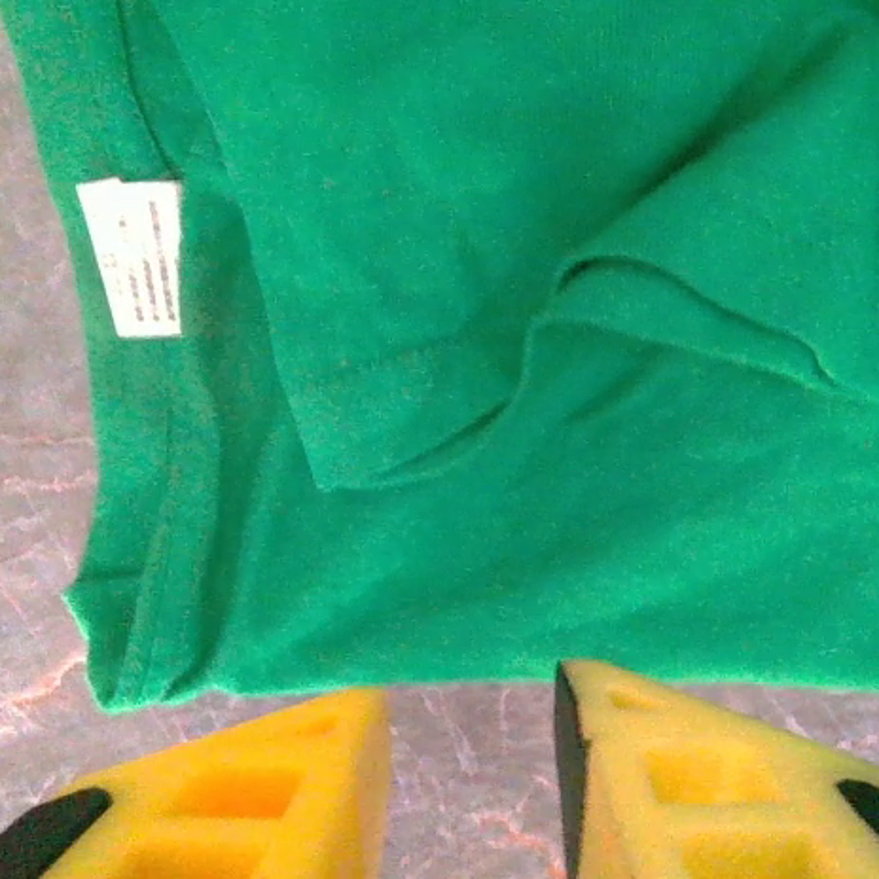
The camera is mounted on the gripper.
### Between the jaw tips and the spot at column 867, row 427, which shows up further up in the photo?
the spot at column 867, row 427

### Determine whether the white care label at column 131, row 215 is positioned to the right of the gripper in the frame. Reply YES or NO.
NO

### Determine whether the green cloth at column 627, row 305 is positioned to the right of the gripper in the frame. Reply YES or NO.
YES

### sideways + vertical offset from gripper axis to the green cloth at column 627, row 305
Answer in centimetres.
right: 2.8, up: 3.3

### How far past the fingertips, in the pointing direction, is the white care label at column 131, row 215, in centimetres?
8.2

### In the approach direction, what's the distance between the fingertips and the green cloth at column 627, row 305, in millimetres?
61

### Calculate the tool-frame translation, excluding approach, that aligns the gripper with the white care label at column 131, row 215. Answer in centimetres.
left: 6.9, up: 4.5

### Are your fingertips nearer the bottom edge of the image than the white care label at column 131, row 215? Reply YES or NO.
YES

